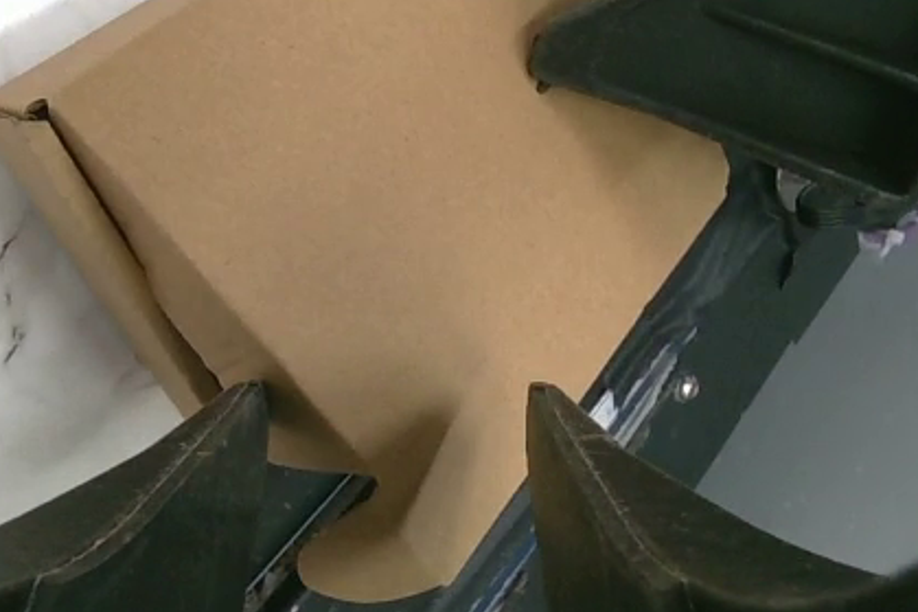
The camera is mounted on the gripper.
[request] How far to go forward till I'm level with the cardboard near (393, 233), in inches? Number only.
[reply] 1.2
